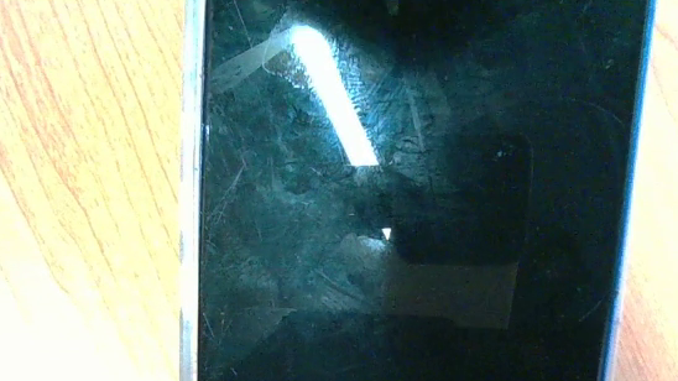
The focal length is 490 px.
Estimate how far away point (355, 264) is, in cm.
8.1
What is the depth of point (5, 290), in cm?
16.4
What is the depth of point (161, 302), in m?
0.179
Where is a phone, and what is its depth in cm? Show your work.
Location: (410, 134)
Opposite edges: (182, 257), (622, 262)
Size in pixels = sqrt((622 - 182)^2 + (262 - 257)^2) = 440 px
Actual size: about 7.3 cm
Depth = focal length * actual size / size in pixels = 490 * 7.3 / 440 = 8.1 cm
